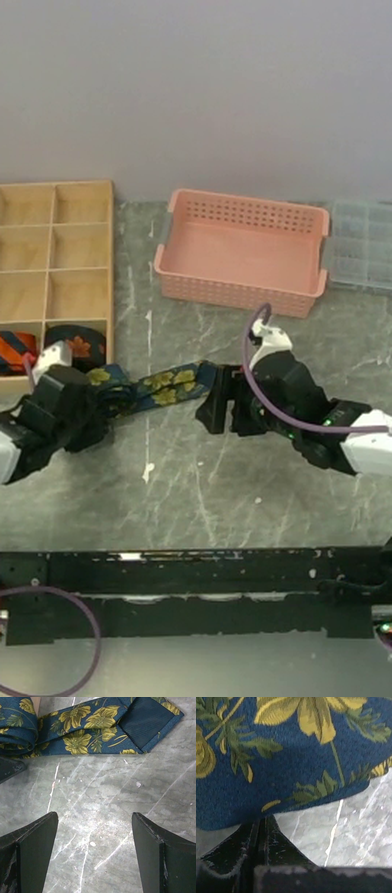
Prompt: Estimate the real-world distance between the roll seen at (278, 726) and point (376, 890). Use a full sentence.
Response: Taking depth into account, the roll seen at (278, 726) and point (376, 890) are 0.061 metres apart.

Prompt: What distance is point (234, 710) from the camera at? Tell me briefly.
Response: In camera coordinates, point (234, 710) has a depth of 0.081 metres.

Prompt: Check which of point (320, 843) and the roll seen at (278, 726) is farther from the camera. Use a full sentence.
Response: Of the pair point (320, 843) and the roll seen at (278, 726), the one farther out is point (320, 843).

